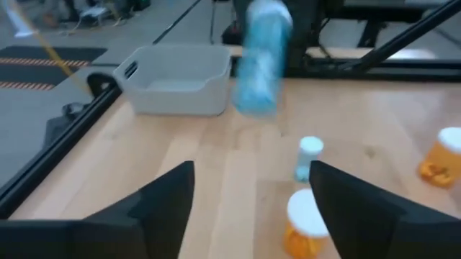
### Seen from my wrist camera, is the blue bottle seen at (x=260, y=61) above or below my line, and how far?
4.8 cm up

### side-to-side offset of the blue bottle seen at (x=260, y=61) from fingertips
0.4 cm right

### Would the hand remain short of the blue bottle seen at (x=260, y=61) following a 8 cm forward move along its axis?
nope

